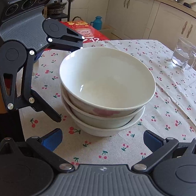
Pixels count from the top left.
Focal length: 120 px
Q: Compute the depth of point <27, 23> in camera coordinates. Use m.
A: 0.137
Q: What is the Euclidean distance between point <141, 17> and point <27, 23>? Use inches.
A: 56.8
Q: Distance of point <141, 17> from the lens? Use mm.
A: 1169
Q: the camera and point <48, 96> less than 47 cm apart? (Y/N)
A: Y
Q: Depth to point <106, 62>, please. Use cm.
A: 17.8
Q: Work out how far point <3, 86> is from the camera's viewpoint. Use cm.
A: 11.1
